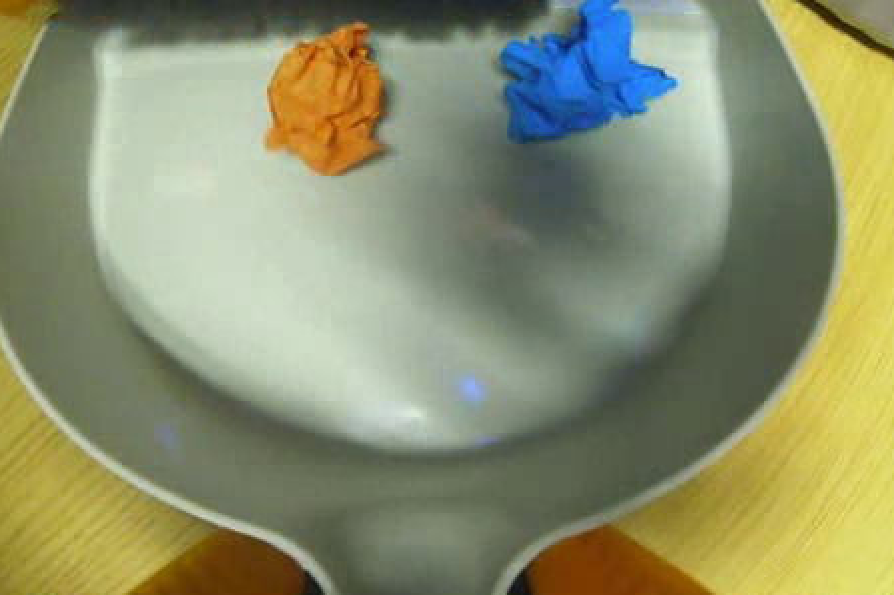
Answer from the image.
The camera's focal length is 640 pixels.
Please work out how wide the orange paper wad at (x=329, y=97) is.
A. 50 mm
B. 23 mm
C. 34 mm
C. 34 mm
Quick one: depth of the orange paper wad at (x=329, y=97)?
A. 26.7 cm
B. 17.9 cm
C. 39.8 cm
B. 17.9 cm
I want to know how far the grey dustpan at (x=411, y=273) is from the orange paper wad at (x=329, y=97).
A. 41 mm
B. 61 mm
B. 61 mm
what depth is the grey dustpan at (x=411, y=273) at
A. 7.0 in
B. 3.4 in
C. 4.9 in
A. 7.0 in
